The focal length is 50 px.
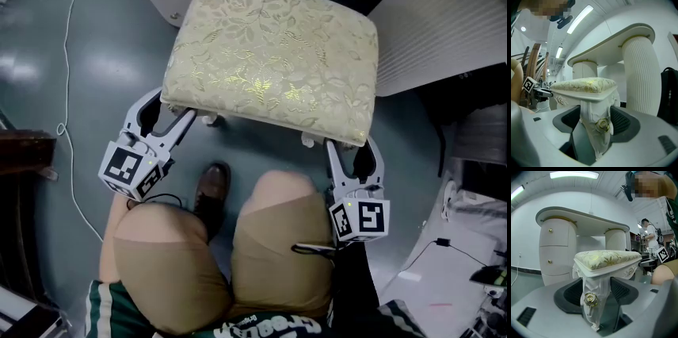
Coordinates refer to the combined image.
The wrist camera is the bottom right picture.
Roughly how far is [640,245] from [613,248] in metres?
1.336

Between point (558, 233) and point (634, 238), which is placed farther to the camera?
point (634, 238)

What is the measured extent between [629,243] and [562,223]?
1332mm

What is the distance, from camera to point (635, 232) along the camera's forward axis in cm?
125.9

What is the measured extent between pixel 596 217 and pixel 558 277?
0.618m

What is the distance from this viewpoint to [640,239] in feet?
3.694

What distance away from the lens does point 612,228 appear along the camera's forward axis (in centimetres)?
55.6

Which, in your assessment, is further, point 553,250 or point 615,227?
point 615,227

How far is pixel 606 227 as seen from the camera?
21.87 inches

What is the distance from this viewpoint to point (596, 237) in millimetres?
953

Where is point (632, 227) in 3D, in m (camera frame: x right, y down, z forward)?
(1.192, -0.860, 1.188)

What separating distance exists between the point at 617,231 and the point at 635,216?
6.426 ft

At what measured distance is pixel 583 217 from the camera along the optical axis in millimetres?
361

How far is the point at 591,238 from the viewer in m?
0.921

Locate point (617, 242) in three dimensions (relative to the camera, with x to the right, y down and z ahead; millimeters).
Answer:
(290, -149, 568)

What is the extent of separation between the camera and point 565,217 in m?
0.327

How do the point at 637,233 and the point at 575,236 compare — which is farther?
the point at 637,233
